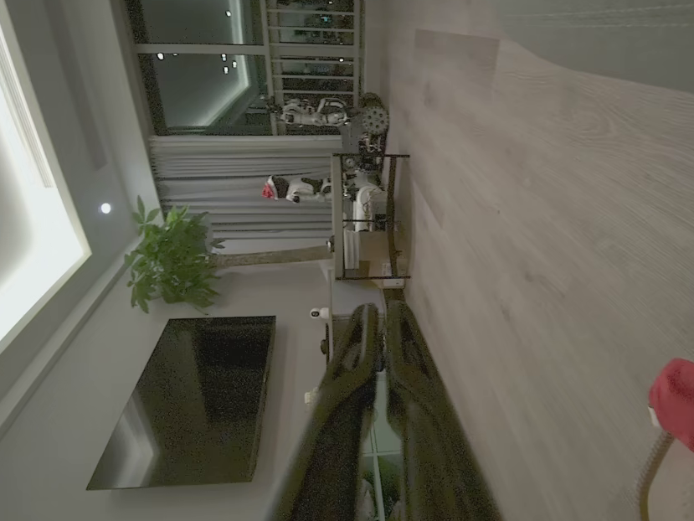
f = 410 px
Ranking pixel (22, 292) and pixel (234, 18) by distance from the camera, which comes out farther?
=> Pixel (234, 18).
Who's farther from the camera here, pixel (231, 465) or pixel (49, 239)?
=> Pixel (49, 239).
Check whether the distance from the camera to pixel (341, 54) is below 700 centimetres.
=> Yes.
Tell me the distance from the viewpoint to pixel (292, 91).
=> 386 centimetres.
How far away from the viewer does pixel (106, 18) sit?
=> 337 centimetres.
Measure how far pixel (106, 18) and pixel (49, 239) are from each other.
=> 180 centimetres.
What's the straight distance from pixel (231, 465) over to pixel (341, 54)?
=> 328 centimetres.
distance pixel (292, 91) and pixel (22, 292)
=> 264 centimetres.
